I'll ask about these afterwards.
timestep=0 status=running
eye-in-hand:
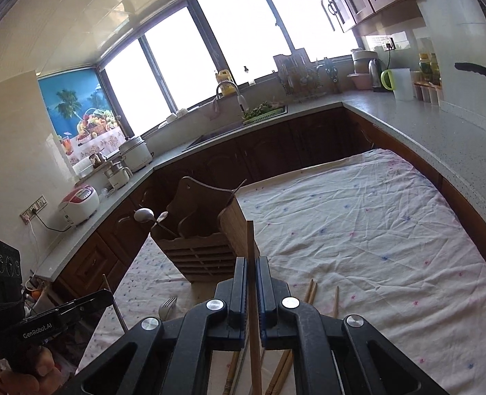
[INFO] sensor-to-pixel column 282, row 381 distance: 0.6 ft
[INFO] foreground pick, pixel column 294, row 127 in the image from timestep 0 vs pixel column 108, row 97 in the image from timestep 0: Pixel column 294, row 127 in the image from timestep 0
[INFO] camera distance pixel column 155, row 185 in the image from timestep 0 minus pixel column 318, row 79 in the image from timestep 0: 0.7 ft
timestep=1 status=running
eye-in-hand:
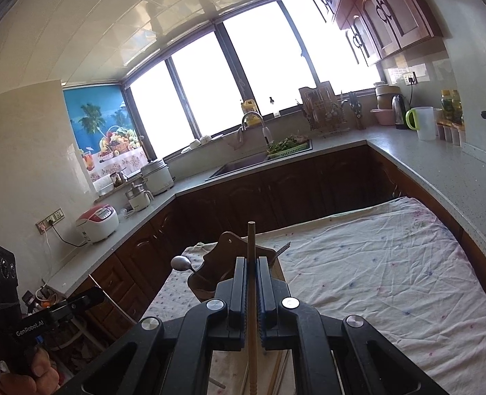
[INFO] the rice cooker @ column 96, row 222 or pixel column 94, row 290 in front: Pixel column 94, row 290
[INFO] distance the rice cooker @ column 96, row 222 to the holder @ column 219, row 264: 3.8 ft
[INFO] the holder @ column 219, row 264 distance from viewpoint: 1.2 ft
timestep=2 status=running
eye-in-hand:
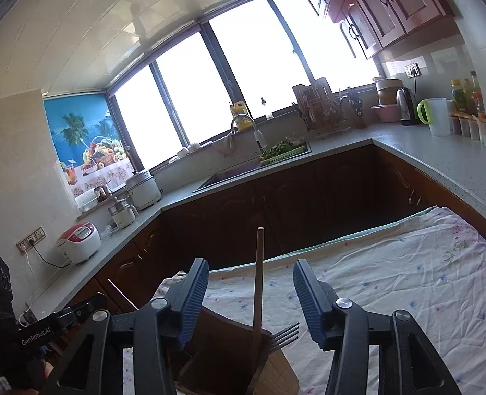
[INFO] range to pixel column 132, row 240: 3.7 ft
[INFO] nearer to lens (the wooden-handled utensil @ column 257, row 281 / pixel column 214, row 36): The wooden-handled utensil @ column 257, row 281
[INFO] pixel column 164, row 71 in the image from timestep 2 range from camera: 5.8 ft
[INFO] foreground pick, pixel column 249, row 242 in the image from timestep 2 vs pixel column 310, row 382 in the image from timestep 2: Pixel column 310, row 382 in the image from timestep 2
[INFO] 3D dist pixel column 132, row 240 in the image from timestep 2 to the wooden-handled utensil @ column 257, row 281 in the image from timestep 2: 4.0 ft
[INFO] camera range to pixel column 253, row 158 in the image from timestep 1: 5.7 ft
